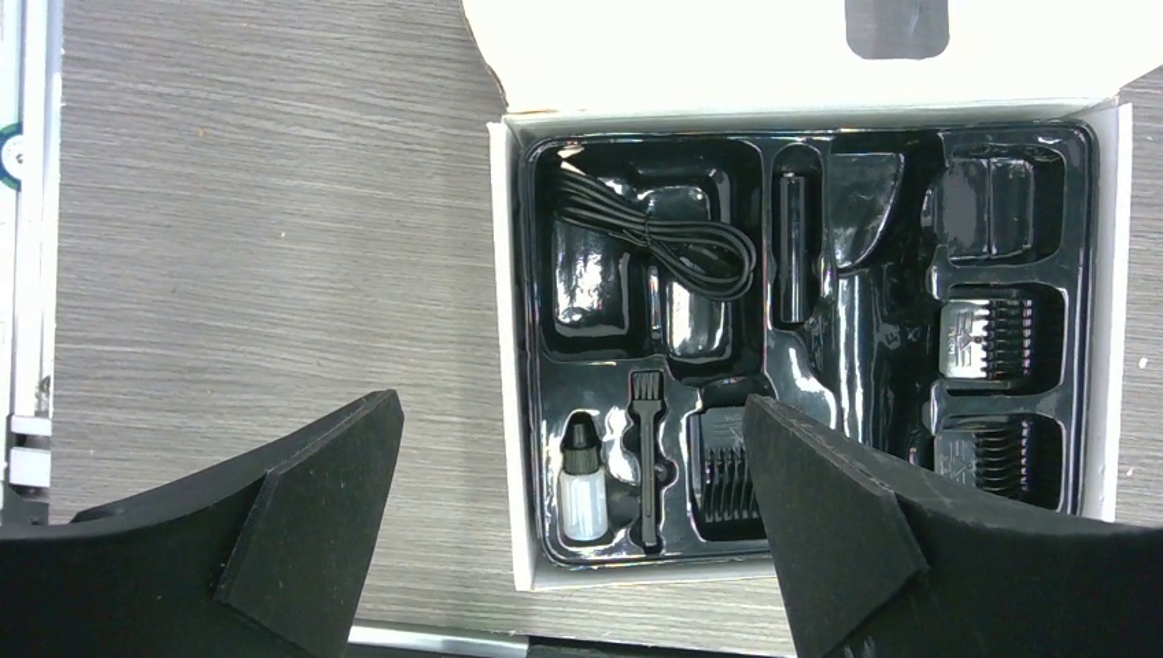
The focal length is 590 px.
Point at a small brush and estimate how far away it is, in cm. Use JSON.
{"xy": [645, 459], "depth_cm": 26.6}
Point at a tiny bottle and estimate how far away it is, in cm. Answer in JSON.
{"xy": [586, 483], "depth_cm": 26.5}
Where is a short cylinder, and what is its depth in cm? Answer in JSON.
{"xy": [793, 226], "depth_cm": 26.0}
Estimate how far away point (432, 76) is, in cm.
29.8
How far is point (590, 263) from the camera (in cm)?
29.3
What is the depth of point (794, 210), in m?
0.259
